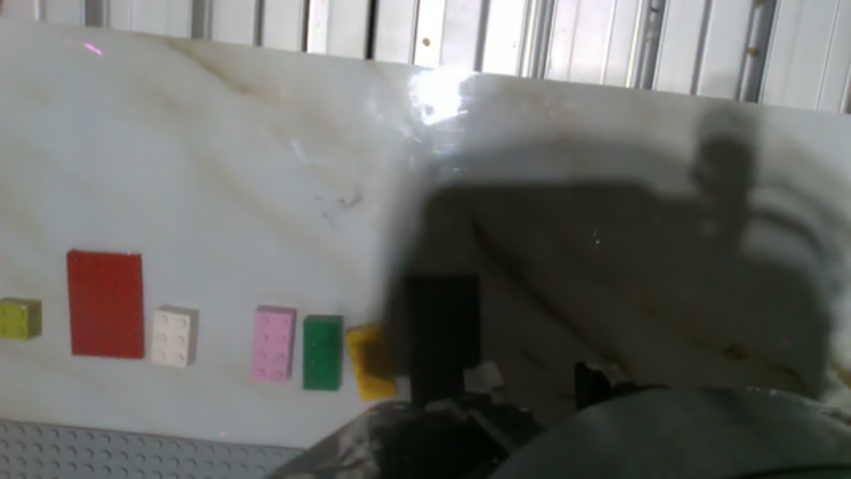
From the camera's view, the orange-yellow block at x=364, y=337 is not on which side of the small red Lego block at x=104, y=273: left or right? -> left
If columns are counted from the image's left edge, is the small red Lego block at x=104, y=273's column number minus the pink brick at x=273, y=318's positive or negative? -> negative
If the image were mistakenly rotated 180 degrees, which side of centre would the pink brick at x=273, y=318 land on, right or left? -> right
